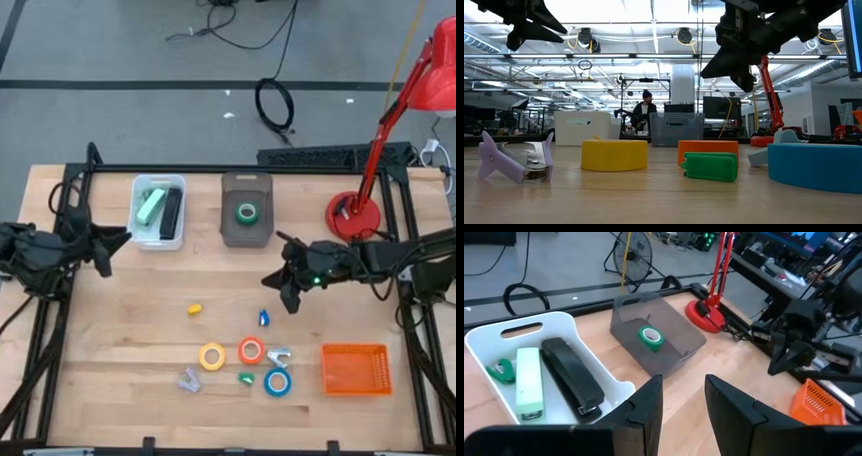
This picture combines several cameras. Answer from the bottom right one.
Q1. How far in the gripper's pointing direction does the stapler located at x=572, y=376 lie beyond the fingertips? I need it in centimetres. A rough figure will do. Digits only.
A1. 16

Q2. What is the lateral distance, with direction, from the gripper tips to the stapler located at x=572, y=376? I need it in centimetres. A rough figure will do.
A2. left 14

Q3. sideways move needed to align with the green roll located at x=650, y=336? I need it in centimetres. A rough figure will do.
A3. left 4

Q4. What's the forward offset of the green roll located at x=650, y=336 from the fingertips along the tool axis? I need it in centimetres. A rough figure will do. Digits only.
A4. 35

